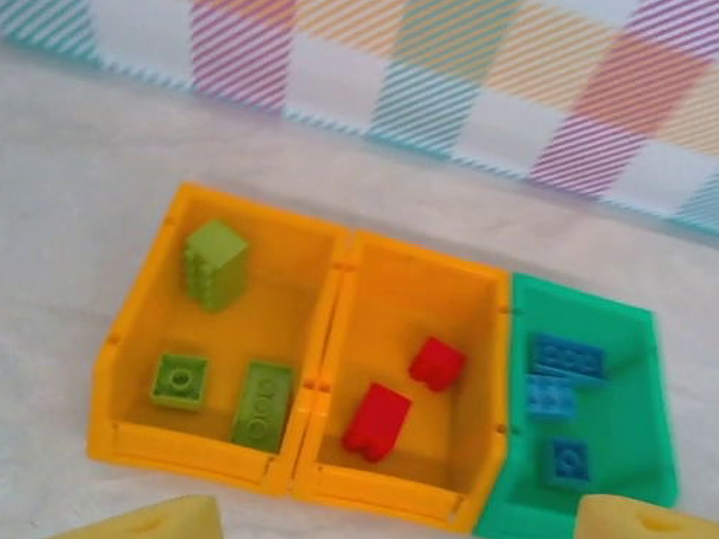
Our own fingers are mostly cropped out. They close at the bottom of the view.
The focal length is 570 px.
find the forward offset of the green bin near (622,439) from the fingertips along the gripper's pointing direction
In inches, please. 10.6 inches
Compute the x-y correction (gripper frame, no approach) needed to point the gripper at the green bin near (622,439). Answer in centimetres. 16.9 centimetres right / 19.9 centimetres down
